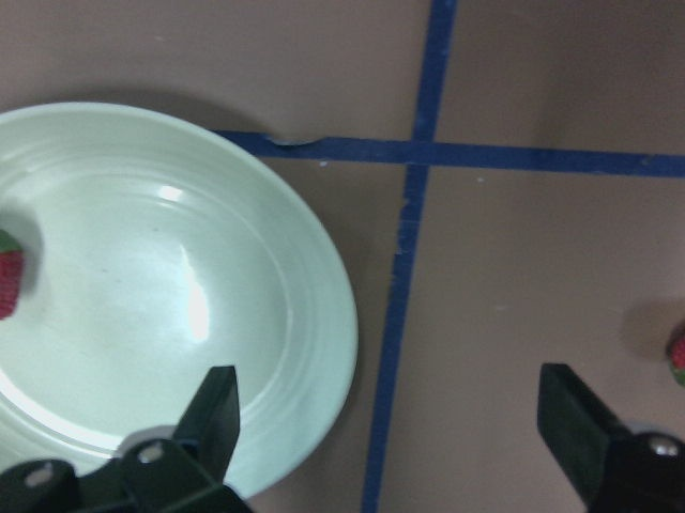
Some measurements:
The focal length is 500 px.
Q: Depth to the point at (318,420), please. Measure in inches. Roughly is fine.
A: ~9 inches.
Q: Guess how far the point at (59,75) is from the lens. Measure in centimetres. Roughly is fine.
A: ~19 centimetres.
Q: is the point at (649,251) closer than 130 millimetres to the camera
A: No.
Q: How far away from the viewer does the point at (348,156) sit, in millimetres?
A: ~207 millimetres.
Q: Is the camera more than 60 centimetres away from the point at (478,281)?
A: No.
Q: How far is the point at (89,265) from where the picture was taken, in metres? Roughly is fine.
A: ~0.21 metres.
